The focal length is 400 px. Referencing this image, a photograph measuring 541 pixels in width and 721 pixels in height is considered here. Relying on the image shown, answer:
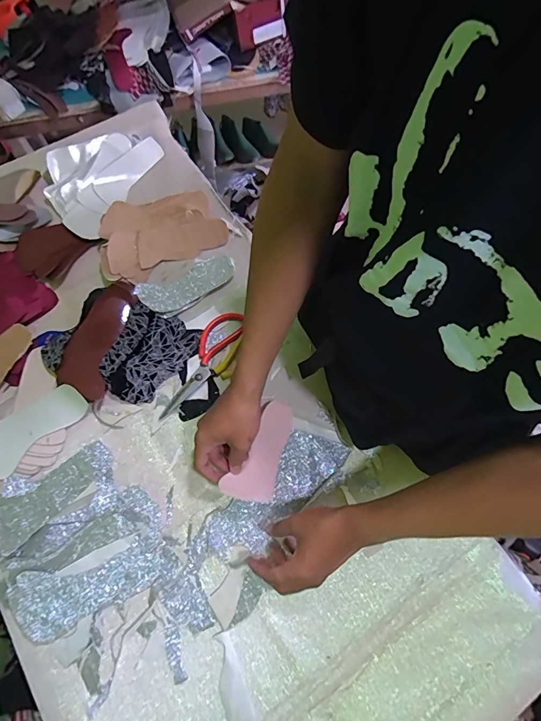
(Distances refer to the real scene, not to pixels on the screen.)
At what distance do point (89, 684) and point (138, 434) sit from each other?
314mm

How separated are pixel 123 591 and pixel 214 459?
0.210 metres

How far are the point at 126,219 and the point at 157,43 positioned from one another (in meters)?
0.626

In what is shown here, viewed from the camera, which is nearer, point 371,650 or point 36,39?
point 371,650

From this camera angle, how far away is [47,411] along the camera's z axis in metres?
0.594

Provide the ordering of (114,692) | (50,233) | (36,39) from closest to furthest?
(114,692) → (50,233) → (36,39)

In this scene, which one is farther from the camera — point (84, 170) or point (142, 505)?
point (84, 170)

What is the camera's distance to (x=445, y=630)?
0.527 metres

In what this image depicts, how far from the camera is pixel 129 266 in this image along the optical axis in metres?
0.704

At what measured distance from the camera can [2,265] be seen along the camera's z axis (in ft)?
2.287

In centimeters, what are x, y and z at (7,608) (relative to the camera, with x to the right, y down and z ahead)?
(-34.4, 32.4, 52.1)

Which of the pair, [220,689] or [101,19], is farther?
[101,19]

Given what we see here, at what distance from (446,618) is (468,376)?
406 millimetres

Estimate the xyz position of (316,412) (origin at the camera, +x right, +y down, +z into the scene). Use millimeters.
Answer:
(76, 87, 659)

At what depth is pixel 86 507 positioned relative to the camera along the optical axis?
56.2cm

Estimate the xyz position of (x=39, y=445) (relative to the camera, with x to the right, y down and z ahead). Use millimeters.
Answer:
(-343, 126, 592)

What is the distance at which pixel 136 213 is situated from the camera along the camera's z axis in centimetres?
71.2

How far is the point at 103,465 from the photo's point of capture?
0.593 m

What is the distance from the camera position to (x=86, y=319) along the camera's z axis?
2.082 ft

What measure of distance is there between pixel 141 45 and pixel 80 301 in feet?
2.466

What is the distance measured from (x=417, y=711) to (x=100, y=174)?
3.189 feet

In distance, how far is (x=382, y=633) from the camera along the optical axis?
20.85 inches

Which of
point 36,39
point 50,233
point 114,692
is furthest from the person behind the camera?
point 36,39
